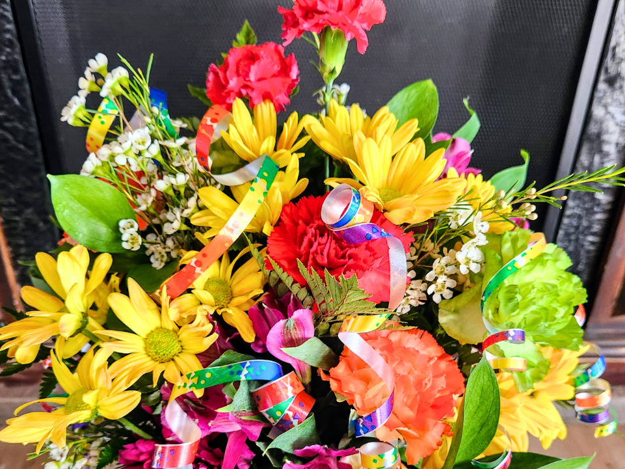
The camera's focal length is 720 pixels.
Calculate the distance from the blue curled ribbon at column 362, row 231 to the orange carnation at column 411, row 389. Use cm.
8.0
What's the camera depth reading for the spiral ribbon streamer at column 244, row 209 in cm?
35.5
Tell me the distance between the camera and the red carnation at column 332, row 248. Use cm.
35.4
